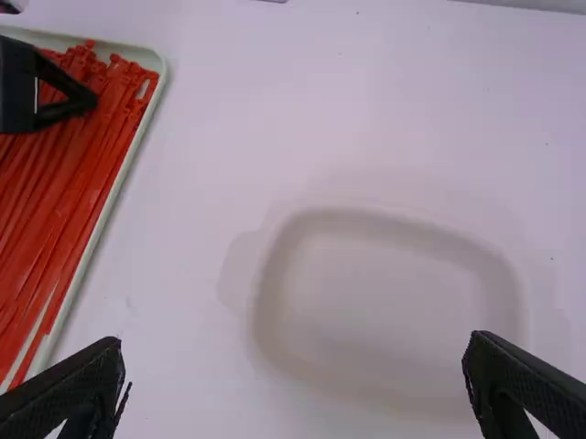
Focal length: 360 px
Estimate how far the white dish @ <385, 303> sits to the left or right of the gripper tips. The left-right offset of the white dish @ <385, 303> with respect to the end effector is 2.8 in right.
How far away along the pointing direction is the white dish @ <385, 303> from the gripper fingertips? In the gripper's forward direction, the gap from the tips to the white dish @ <385, 303> measures 6.3 in.
